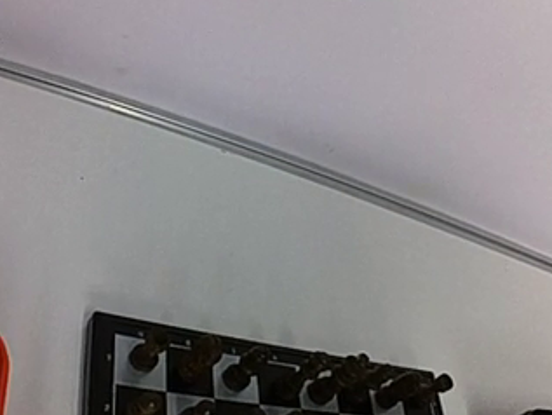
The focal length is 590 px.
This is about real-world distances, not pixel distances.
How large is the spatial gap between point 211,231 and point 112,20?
7.83 inches

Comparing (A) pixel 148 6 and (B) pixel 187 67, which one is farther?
(B) pixel 187 67

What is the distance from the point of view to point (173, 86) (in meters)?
0.53

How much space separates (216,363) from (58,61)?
1.037ft

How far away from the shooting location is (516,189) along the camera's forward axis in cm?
68.4

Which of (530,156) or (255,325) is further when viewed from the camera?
(530,156)

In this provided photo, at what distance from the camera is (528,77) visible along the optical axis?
55.4 cm

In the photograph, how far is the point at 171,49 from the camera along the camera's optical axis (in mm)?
503

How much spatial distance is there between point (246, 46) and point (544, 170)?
0.39m

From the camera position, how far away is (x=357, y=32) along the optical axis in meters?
0.51

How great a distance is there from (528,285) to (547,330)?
2.52 inches

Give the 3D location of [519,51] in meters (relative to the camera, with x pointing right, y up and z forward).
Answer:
(0.234, 0.154, 0.529)

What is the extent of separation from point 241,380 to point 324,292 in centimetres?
14.6

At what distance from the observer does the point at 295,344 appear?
1.418 ft

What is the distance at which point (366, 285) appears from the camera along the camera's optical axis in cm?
51.6

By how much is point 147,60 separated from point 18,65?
0.379 ft

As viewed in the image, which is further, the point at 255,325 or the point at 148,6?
the point at 148,6

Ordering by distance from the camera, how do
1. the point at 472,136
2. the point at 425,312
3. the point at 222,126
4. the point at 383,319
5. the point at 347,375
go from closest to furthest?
the point at 347,375 → the point at 383,319 → the point at 425,312 → the point at 222,126 → the point at 472,136

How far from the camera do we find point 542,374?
581 millimetres

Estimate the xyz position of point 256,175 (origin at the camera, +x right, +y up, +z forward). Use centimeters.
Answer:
(-1.7, 2.9, 53.2)

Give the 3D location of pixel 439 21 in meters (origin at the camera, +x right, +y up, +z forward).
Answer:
(0.146, 0.168, 0.503)

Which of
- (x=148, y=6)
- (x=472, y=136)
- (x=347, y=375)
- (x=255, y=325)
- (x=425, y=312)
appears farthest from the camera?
(x=472, y=136)

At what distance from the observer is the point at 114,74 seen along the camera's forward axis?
1.689ft
